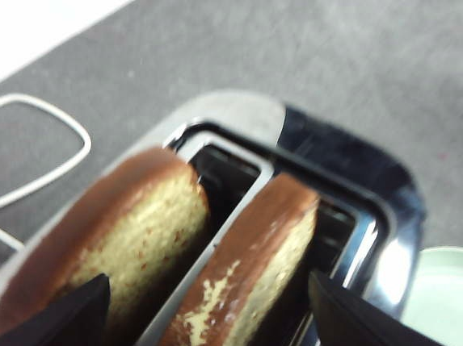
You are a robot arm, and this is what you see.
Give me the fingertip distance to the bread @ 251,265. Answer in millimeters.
14
